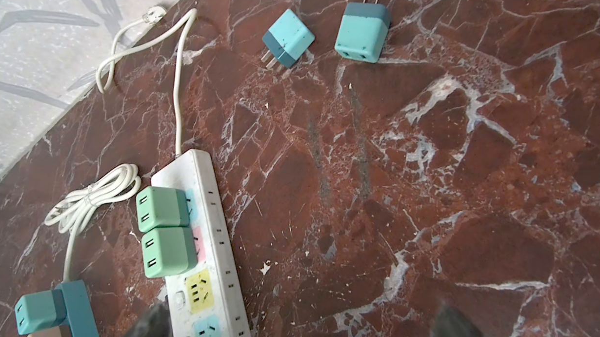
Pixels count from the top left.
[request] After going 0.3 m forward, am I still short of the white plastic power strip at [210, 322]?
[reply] No
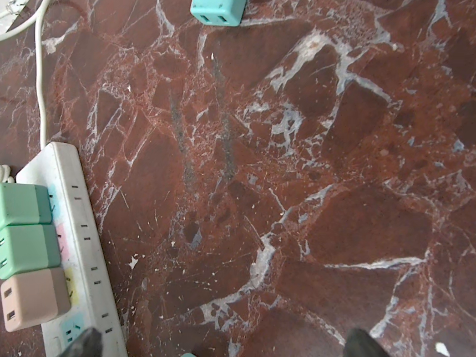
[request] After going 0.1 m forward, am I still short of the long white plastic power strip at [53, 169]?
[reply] Yes
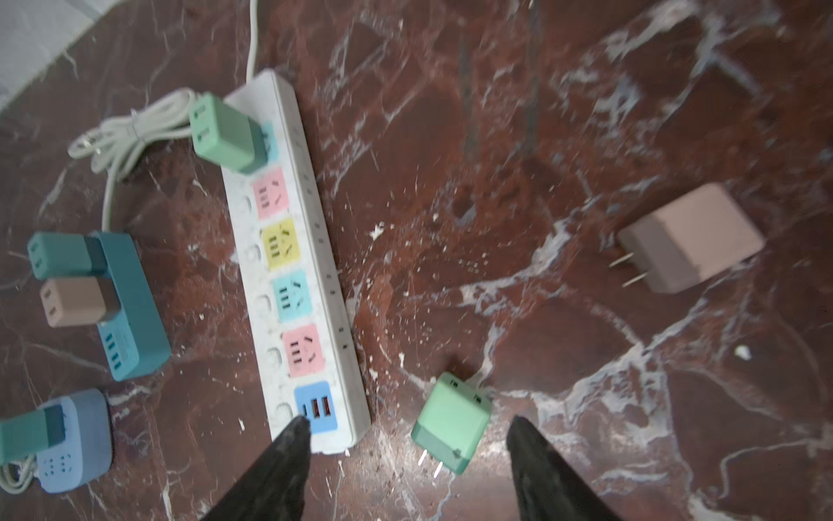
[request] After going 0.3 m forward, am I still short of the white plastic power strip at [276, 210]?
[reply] No
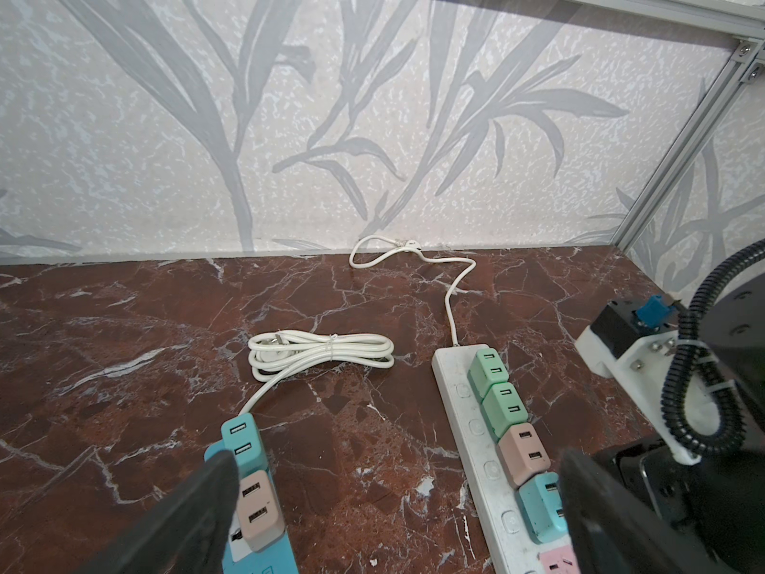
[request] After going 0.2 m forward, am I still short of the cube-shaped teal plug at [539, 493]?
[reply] No
